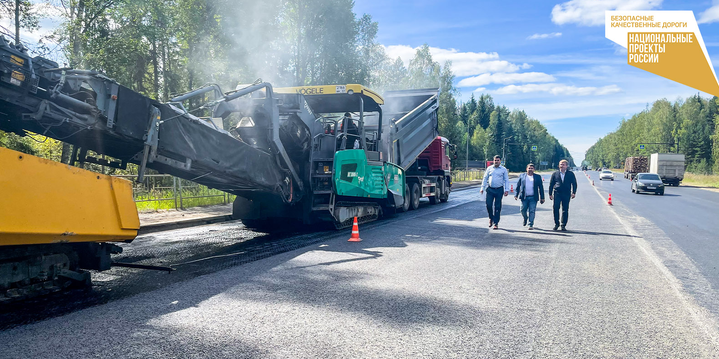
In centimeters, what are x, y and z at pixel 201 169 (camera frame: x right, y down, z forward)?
(-236, -15, 675)

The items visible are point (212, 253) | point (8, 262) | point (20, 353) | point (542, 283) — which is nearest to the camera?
point (20, 353)

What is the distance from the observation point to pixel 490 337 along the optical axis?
3.67 meters

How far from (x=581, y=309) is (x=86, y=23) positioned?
2394cm

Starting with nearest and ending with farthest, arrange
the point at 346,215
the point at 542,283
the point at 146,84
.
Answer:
the point at 542,283 → the point at 346,215 → the point at 146,84

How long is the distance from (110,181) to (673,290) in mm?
6422

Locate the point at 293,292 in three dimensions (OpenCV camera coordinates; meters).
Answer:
(-0.72, 1.25, 4.96)

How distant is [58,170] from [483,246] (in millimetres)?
6548

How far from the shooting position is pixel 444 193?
61.8 feet

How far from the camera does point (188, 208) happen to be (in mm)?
14001

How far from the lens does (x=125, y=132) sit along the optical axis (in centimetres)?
538

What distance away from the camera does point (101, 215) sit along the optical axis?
15.2 ft

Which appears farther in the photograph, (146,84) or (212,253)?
(146,84)

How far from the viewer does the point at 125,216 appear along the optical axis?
16.3ft

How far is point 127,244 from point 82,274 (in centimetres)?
340

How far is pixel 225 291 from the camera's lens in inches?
195

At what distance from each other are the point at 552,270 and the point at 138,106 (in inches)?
231

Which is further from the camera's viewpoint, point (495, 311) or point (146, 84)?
point (146, 84)

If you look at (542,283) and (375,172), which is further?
(375,172)

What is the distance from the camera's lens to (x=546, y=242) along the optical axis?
871 cm

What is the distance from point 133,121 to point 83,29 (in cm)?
1964

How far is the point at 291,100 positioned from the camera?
919cm

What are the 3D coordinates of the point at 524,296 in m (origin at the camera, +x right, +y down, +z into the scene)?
(1.80, 1.28, 4.94)
